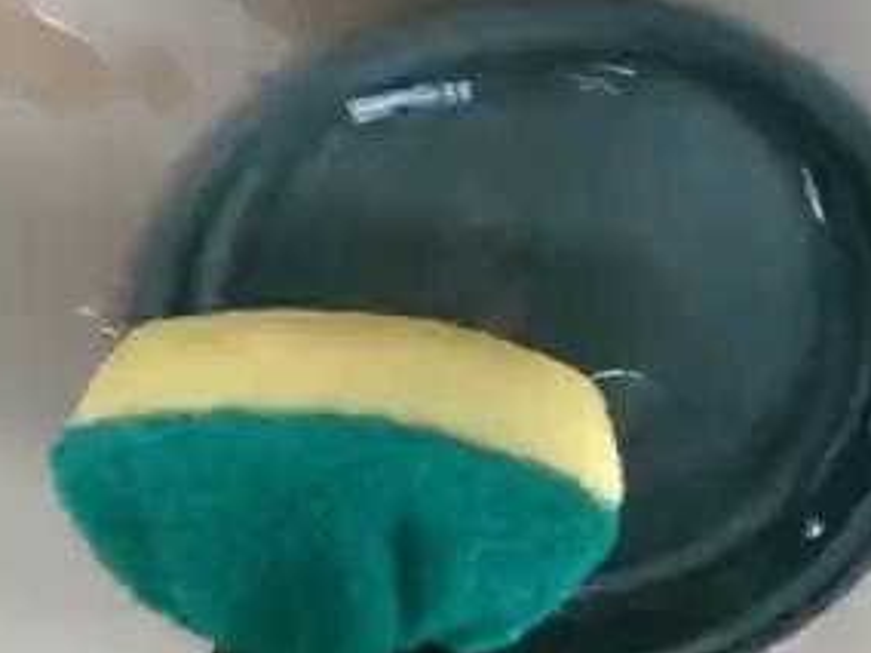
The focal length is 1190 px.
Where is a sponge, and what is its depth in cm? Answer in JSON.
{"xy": [341, 492], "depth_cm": 13.6}
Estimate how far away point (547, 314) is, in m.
0.252
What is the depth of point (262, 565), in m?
0.135
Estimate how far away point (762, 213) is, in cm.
23.7
